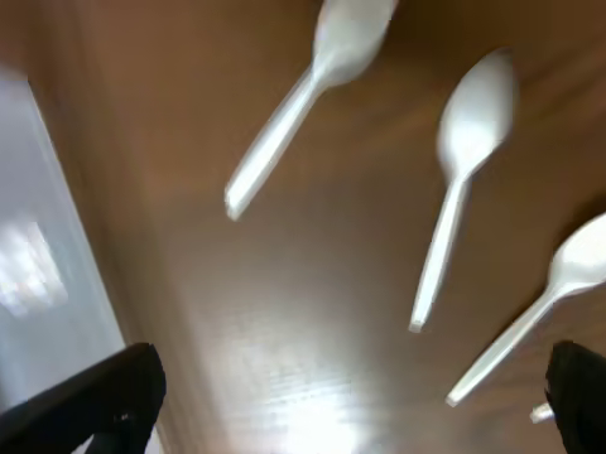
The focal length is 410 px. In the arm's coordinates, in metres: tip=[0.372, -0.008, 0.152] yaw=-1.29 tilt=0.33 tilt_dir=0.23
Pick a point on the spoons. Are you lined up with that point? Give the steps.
Spoons: at (460, 177)
Going straight down, the gripper lands at: (344, 253)
Error right in the image ≈ 0.074 m
Error up in the image ≈ 0.050 m
Image right, in the arm's axes = (cos(yaw), sin(yaw)) = (cos(-1.29), sin(-1.29)) = (0.277, -0.961)
Image up, in the arm's axes = (-sin(yaw), cos(yaw)) = (0.961, 0.277)
Move = error right × image right + error up × image up = 0.074 × (0.277, -0.961) + 0.050 × (0.961, 0.277) = (0.069, -0.057) m
New position = tip + move = (0.372, -0.008) + (0.069, -0.057) = (0.441, -0.065) m
Distance to move = √(0.069² + (-0.057)²) = 0.089 m
Lined up (within 0.02 m)? 0.089 ≥ 0.02, so no
